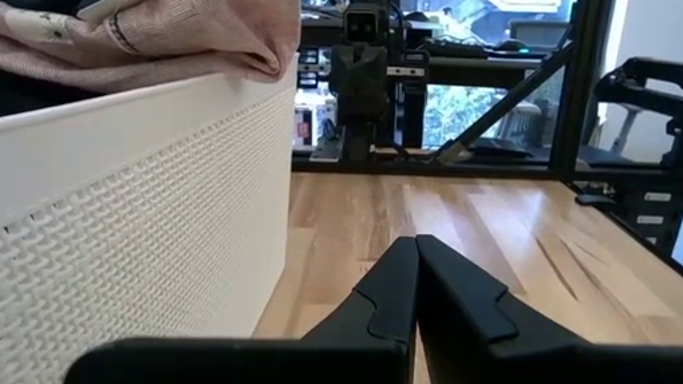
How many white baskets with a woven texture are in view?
There is one white basket with a woven texture.
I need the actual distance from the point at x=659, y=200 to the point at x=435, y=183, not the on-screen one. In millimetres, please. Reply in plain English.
Looks like 406 mm.
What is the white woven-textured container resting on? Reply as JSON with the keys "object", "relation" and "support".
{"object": "white woven-textured container", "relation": "on", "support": "wooden tabletop"}
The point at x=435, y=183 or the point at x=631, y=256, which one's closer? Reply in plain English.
Going with the point at x=631, y=256.
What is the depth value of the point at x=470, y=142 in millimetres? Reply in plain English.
It's roughly 752 mm from the lens.
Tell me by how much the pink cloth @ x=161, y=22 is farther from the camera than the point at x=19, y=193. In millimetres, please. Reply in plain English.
by 65 mm
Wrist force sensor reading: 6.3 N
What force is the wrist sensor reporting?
6.3 N
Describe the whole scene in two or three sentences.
A black gripper reaches over a light wooden surface, beside a white basket with fabric piled at its top. Behind the surface is a black metal frame holding equipment, with bright areas visible through it.
